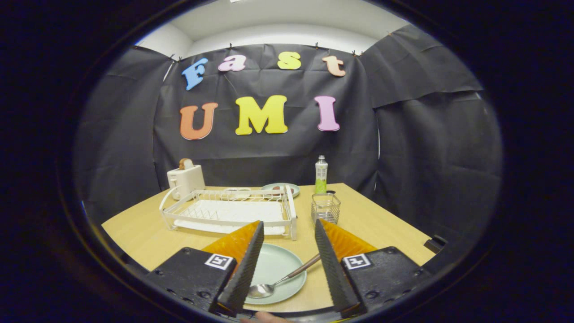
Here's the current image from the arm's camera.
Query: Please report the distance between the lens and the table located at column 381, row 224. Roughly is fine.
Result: About 14 in.
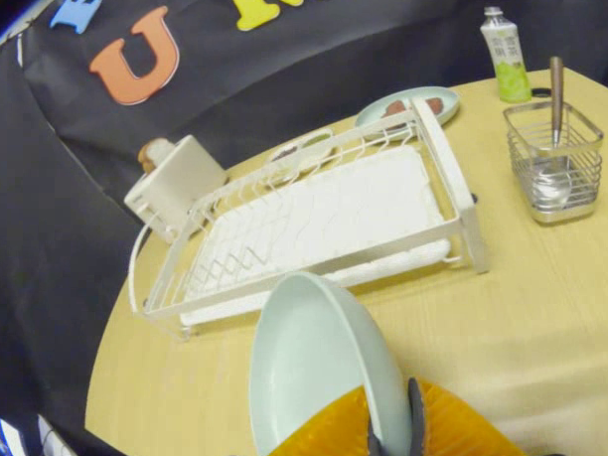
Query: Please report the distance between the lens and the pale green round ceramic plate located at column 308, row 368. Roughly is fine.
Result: About 9 in.
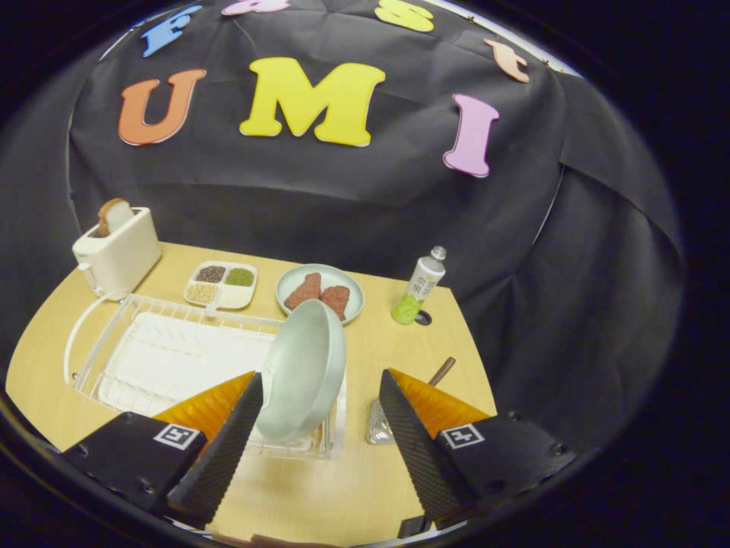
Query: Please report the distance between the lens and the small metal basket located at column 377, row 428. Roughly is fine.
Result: About 12 in.
